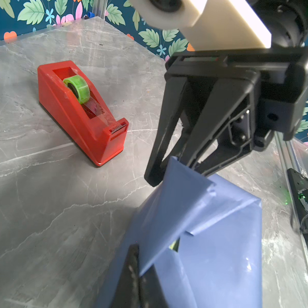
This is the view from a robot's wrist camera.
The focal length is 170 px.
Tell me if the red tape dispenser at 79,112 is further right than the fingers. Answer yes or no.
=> No.
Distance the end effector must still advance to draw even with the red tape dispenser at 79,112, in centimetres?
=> 18.2
